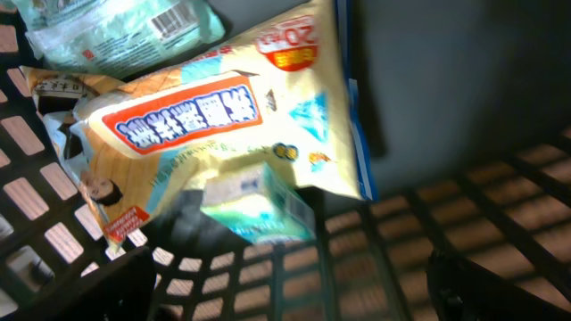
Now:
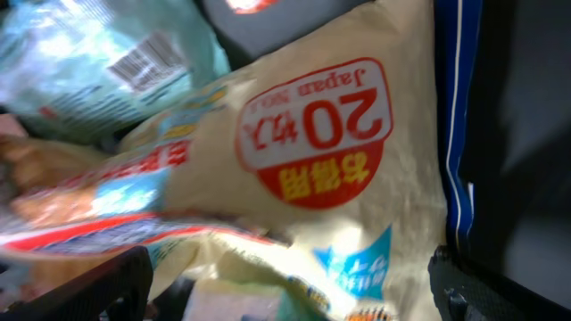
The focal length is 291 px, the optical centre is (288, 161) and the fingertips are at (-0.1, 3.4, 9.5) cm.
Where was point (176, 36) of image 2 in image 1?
[191, 4]
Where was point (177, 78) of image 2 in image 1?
[190, 30]
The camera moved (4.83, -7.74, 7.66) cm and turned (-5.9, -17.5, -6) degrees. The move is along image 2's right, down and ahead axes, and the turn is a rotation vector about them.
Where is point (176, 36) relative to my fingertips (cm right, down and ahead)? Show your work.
In image 1: (191, 4)
Lens distortion: small
Without the rotation = (191, 4) rotated by (5.9, 17.5, 6) degrees = (299, -34)
Disparity in x = 299 − 176 = 123 px
Pixels from centre = 299 − 288 = 11 px
Depth = (focal length × move right − pixels from centre × move ahead) ÷ disparity = (291 × 4.83 − 11 × 7.66) ÷ 123 = (1405.53 − 84.26) ÷ 123 = 1321.27 ÷ 123 = 10.7 cm
Right of the camera = (x − centre x) × depth ÷ focal length = (176 − 288) × 10.7 ÷ 291 = -4.1 cm
Down from the camera = (y − centre y) × depth ÷ focal length = (36 − 161) × 10.7 ÷ 291 = -4.6 cm
From the fingertips = (right, down, depth) − fingertips = (-4.1, -4.6, 10.7) − (-0.1, 3.4, 9.5) = (-4.0, -8.0, 1.2) cm
Would closing now pinch that exact spot? no
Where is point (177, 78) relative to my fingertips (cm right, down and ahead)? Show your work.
In image 1: (190, 30)
Lens distortion: small
Without the rotation = (190, 30) rotated by (5.9, 17.5, 6) degrees = (295, -6)
Disparity in x = 295 − 177 = 118 px
Pixels from centre = 295 − 288 = 7 px
Depth = (focal length × move right − pixels from centre × move ahead) ÷ disparity = (291 × 4.83 − 7 × 7.66) ÷ 118 = (1405.53 − 53.62) ÷ 118 = 1351.91 ÷ 118 = 11.5 cm
Right of the camera = (x − centre x) × depth ÷ focal length = (177 − 288) × 11.5 ÷ 291 = -4.4 cm
Down from the camera = (y − centre y) × depth ÷ focal length = (78 − 161) × 11.5 ÷ 291 = -3.3 cm
From the fingertips = (right, down, depth) − fingertips = (-4.4, -3.3, 11.5) − (-0.1, 3.4, 9.5) = (-4.3, -6.7, 2.0) cm
Would closing now pinch that exact spot? no
